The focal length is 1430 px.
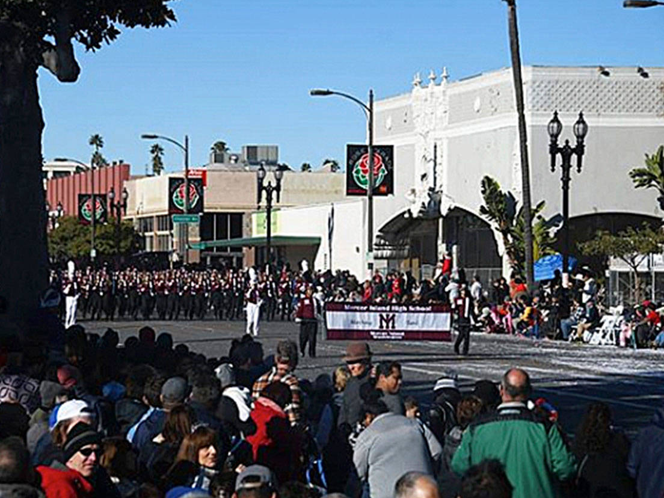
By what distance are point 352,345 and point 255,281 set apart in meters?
36.0

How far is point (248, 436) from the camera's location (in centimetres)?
1058

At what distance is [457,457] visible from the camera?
8.67m

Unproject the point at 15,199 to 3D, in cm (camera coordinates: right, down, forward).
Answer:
(-495, -77, 2245)

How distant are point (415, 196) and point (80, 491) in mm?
57724

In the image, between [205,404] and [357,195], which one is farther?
[357,195]

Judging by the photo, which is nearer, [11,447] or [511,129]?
[11,447]

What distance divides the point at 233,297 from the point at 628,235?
16.0m

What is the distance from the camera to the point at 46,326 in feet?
70.8

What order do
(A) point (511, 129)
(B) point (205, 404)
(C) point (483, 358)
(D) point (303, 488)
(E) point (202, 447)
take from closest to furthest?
1. (D) point (303, 488)
2. (E) point (202, 447)
3. (B) point (205, 404)
4. (C) point (483, 358)
5. (A) point (511, 129)

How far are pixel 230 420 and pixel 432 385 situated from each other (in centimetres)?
1295

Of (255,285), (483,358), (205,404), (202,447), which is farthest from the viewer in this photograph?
(255,285)

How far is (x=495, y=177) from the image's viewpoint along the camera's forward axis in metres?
58.0

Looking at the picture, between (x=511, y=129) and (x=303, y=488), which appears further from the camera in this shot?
(x=511, y=129)

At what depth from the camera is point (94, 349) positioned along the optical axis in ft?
49.4

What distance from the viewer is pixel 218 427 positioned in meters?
10.2

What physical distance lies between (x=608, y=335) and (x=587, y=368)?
1003 centimetres

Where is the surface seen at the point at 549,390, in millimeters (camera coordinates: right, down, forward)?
(3576, 2330, 23589)

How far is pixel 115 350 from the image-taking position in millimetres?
16038

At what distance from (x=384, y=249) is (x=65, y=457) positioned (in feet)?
202

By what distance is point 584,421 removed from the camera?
32.3ft

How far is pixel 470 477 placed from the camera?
6.79 m

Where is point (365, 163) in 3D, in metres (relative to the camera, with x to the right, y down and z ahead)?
(1.38, -3.46, 58.29)
